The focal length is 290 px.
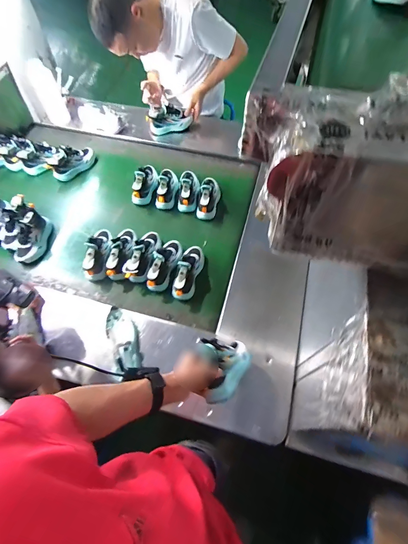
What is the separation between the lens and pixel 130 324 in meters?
0.863

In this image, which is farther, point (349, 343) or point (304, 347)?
point (304, 347)

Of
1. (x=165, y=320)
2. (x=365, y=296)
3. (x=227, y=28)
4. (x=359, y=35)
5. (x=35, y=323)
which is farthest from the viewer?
(x=227, y=28)

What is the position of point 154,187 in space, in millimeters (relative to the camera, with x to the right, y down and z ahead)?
(-197, -332, 1143)

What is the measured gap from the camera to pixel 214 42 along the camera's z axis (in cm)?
116.0

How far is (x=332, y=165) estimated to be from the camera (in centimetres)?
33.5

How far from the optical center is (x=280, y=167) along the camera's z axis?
35.9 centimetres

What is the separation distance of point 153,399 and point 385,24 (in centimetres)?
79.9

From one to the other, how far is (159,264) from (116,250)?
0.151 meters

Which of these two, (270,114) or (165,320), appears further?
(165,320)

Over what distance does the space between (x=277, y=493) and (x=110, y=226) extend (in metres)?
1.347

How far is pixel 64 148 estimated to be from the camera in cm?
116.0

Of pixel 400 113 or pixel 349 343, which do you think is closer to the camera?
pixel 400 113

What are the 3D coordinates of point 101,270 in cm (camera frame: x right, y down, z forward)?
(-34.1, -0.5, 96.4)

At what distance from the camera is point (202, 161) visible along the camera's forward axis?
4.265 feet

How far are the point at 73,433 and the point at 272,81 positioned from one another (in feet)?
1.635

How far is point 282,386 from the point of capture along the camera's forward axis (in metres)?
0.793

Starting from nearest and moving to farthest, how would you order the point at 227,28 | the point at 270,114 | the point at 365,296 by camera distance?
the point at 270,114, the point at 365,296, the point at 227,28

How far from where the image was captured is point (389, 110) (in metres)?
0.324

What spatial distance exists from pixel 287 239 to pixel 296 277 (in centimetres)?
50.7

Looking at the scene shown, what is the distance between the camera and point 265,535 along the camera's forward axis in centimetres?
121.5

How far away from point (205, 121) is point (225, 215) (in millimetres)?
610

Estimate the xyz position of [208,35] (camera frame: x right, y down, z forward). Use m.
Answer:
(0.019, -0.929, 1.138)
